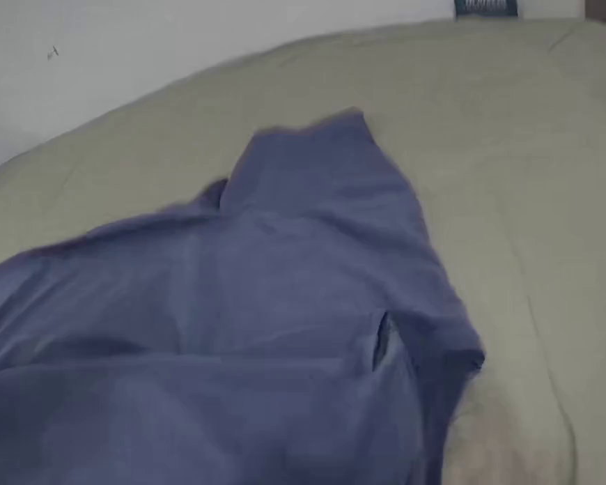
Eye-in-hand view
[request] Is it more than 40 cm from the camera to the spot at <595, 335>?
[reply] nope
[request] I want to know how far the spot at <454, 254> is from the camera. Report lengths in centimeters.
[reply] ~29.6 cm
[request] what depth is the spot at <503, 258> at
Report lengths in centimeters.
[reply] ~27.9 cm
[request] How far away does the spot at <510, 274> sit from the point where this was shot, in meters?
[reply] ~0.267 m
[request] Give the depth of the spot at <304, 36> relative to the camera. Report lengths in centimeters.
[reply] ~84.5 cm
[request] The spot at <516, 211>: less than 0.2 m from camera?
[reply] nope
